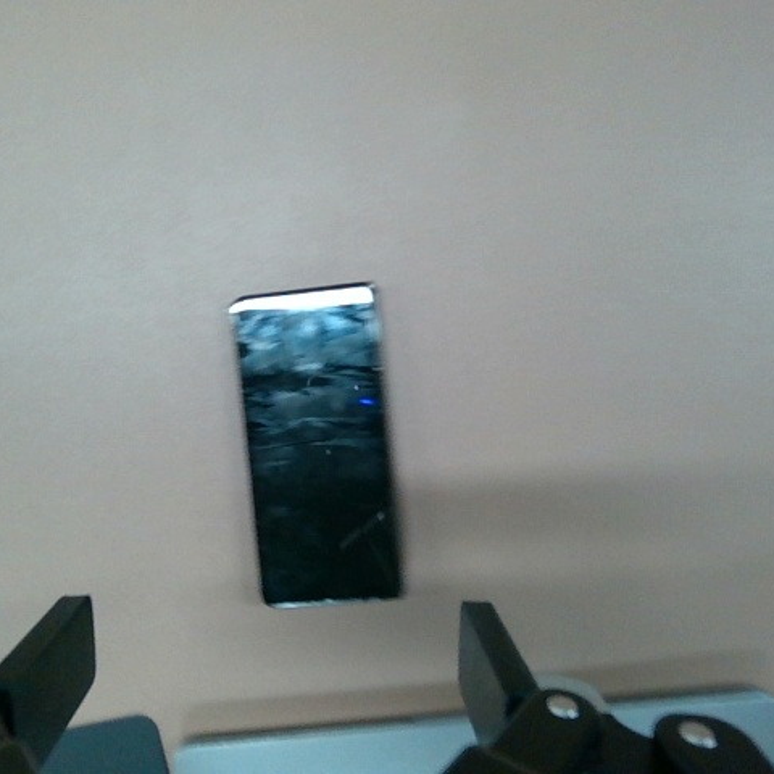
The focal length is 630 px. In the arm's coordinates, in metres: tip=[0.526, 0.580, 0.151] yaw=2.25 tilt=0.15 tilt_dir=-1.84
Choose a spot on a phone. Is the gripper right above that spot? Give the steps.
Phone: at (315, 452)
Where the gripper would land: (325, 510)
Offset right in the image: about -0.005 m
Offset up in the image: about 0.029 m
Image right, in the arm's axes = (cos(yaw), sin(yaw)) = (cos(2.25), sin(2.25)) = (-0.628, 0.778)
Image up, in the arm's axes = (-sin(yaw), cos(yaw)) = (-0.778, -0.628)
Move = offset right * image right + offset up * image up = -0.005 * (-0.628, 0.778) + 0.029 * (-0.778, -0.628) = (-0.019, -0.022) m
Goal = tip + move = (0.526, 0.580) + (-0.019, -0.022) = (0.507, 0.558) m
Distance to move = sqrt((-0.019)^2 + (-0.022)^2) = 0.029 m
Lined up (within 0.02 m)? 0.029 >= 0.02, so no
